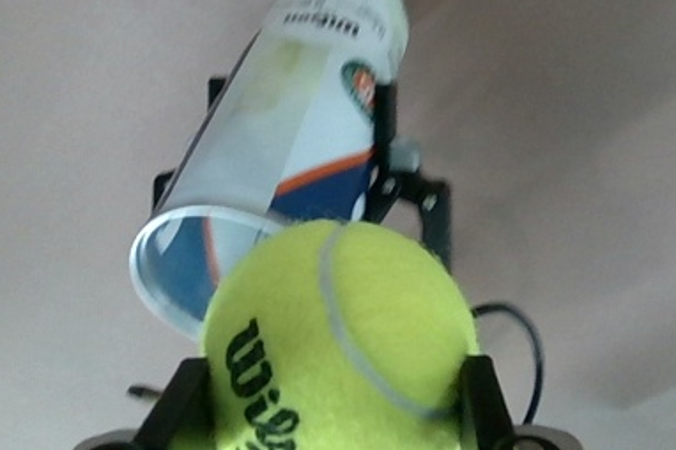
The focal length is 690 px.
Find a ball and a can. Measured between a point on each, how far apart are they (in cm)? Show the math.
Ball: pixel (338, 367), depth: about 12.9 cm
Can: pixel (287, 160), depth: about 23.5 cm
Gap in the image plane: about 4.3 cm
Depth gap = 23.5 - 12.9 = 10.6 cm
Total distance = sqrt(gap in the image plane^2 + depth gap^2) = sqrt(4.3^2 + 10.6^2) = 11.4 cm
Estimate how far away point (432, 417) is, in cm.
13.5
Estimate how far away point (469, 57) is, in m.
0.404
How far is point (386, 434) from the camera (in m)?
0.129
